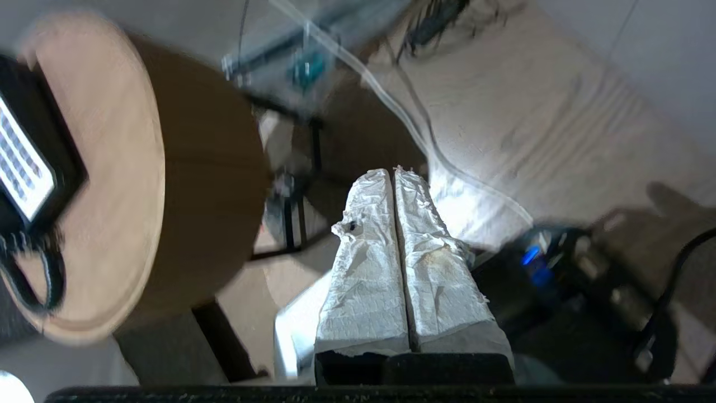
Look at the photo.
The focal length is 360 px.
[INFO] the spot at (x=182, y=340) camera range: 96 cm.
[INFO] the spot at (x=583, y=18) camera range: 62 cm.
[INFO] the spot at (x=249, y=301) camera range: 110 cm.
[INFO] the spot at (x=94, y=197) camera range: 42 cm.
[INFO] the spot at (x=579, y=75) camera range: 71 cm.
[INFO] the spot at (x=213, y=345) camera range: 107 cm.
